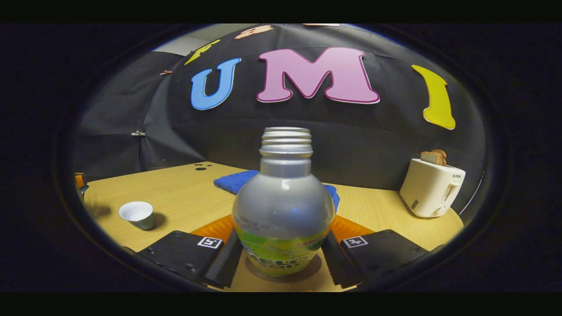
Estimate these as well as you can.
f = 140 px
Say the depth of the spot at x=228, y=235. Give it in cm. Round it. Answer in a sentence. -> The camera is separated from the spot at x=228, y=235 by 9 cm.
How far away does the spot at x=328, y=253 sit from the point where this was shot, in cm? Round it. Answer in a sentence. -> Measured from the camera, the spot at x=328, y=253 is 8 cm away.
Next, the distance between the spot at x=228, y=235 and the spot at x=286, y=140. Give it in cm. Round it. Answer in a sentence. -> The estimated distance from the spot at x=286, y=140 to the spot at x=228, y=235 is 10 cm.
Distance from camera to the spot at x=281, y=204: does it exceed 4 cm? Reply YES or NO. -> YES
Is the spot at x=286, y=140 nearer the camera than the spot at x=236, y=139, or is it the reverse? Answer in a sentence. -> Out of the spot at x=286, y=140 and the spot at x=236, y=139, closest to the camera is the spot at x=286, y=140.
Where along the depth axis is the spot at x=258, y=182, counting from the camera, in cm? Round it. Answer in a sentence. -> The spot at x=258, y=182 sits 9 cm from the camera.
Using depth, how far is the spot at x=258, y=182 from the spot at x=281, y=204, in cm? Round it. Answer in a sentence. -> The Euclidean distance from the spot at x=258, y=182 to the spot at x=281, y=204 measures 2 cm.
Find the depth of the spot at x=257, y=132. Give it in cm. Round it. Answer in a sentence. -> From the look of it, the spot at x=257, y=132 is 51 cm from the camera.
